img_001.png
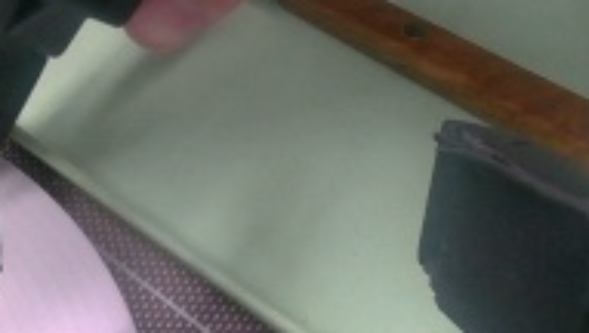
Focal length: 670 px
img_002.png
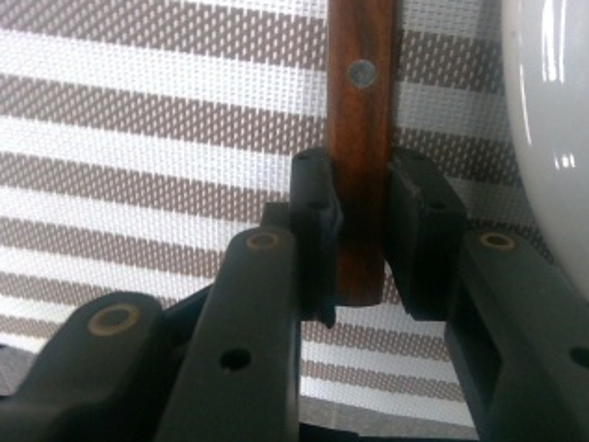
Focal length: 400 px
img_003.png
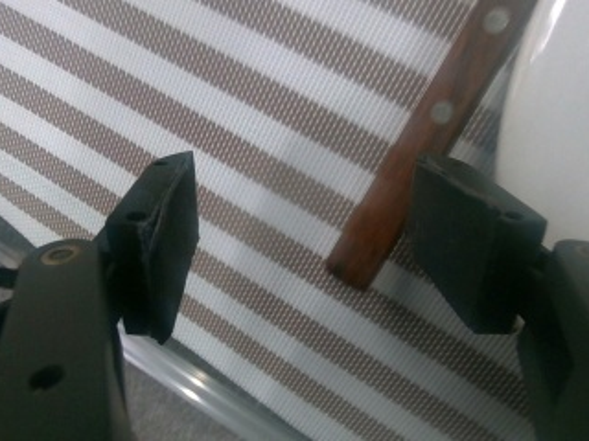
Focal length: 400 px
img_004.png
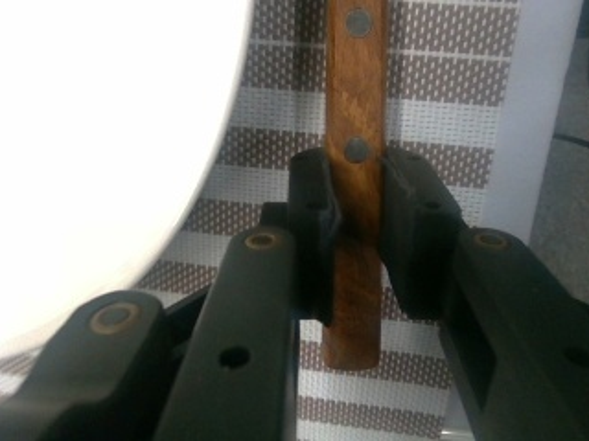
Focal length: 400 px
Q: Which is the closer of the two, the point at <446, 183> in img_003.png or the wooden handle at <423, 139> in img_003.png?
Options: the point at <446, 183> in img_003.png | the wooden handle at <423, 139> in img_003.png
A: the point at <446, 183> in img_003.png
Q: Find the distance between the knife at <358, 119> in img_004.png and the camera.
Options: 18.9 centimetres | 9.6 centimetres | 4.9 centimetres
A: 9.6 centimetres
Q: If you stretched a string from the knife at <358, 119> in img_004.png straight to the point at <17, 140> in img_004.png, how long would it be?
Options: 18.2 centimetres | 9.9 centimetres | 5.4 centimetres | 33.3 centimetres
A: 9.9 centimetres
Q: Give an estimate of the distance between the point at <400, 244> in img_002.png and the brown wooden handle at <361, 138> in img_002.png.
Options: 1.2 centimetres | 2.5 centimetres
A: 2.5 centimetres
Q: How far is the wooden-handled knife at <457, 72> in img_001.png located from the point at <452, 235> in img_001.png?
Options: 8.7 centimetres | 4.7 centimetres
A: 8.7 centimetres
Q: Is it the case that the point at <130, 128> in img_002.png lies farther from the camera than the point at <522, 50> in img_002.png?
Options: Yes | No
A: Yes
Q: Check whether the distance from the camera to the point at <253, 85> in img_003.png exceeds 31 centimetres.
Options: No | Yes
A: No
